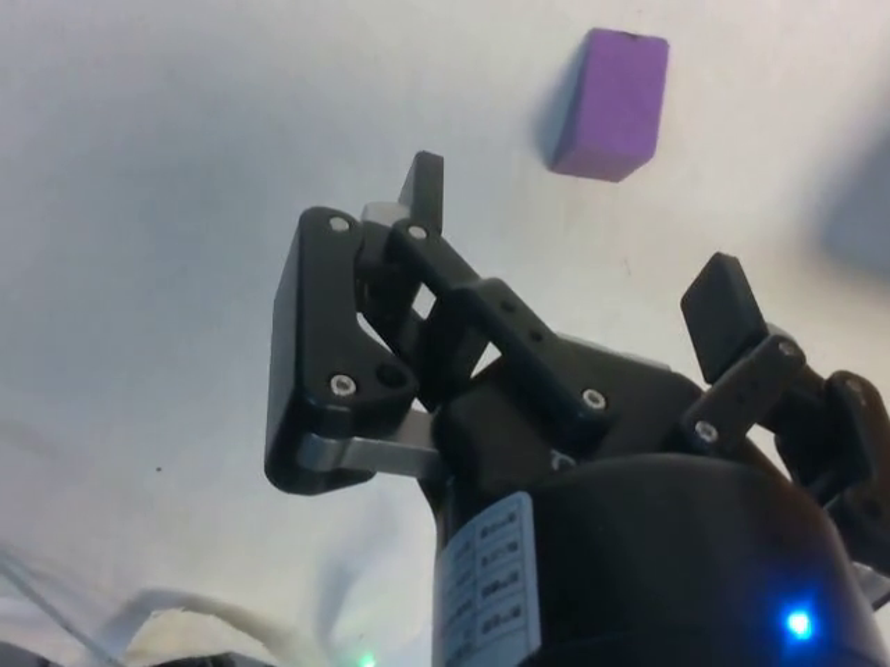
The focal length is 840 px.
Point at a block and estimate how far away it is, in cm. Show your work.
Pixel: (609, 132)
Endpoints: (599, 179), (627, 34)
Span in the image = sqrt((627 - 599)^2 + (179 - 34)^2) = 148 px
Physical span: about 5.4 cm
Depth = focal length * physical span / span in the image = 840 * 5.4 / 148 = 30.6 cm
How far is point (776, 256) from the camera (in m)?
0.363
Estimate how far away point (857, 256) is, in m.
0.362
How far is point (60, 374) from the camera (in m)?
0.419
